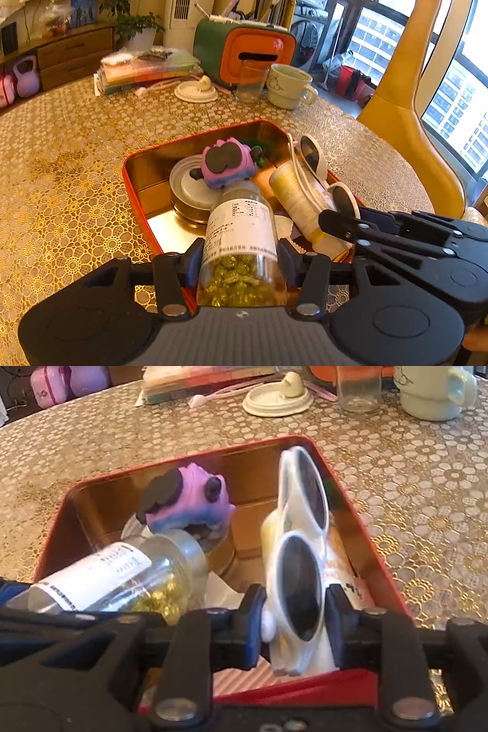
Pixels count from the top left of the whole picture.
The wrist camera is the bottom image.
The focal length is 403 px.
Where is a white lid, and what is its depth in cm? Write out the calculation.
Pixel: (277, 399)
Opposite edges: (247, 413), (306, 387)
Size in pixels = √((306 − 247)² + (413 − 387)²) = 64 px
True size ≈ 7.9 cm
Depth = focal length × true size / size in pixels = 403 × 7.9 / 64 = 49.7 cm
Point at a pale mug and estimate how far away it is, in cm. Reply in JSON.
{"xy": [436, 380], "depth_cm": 37.4}
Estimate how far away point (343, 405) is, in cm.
43.4
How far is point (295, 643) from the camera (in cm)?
12.0
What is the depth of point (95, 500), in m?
0.27
